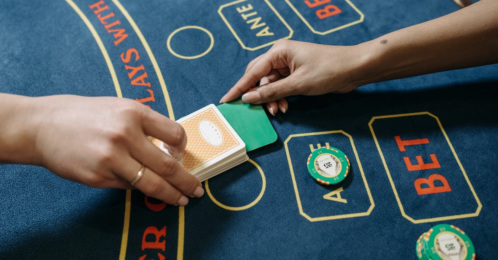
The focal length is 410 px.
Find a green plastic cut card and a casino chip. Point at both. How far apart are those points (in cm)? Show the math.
Green plastic cut card: at (249, 123), depth ≈ 40.4 cm
Casino chip: at (328, 165), depth ≈ 37.3 cm
Offset across the image ≈ 8.2 cm
Depth offset = 40.4 − 37.3 = 3.1 cm
Straight-line distance = √(offset across the image² + depth offset²) = √(8.2² + 3.1²) = 8.8 cm
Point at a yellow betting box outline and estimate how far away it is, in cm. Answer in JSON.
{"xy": [392, 182], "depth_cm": 37.0}
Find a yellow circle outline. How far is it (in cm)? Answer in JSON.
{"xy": [243, 207], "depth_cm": 35.7}
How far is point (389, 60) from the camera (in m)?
0.40
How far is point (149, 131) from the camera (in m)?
0.32
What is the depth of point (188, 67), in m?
0.45
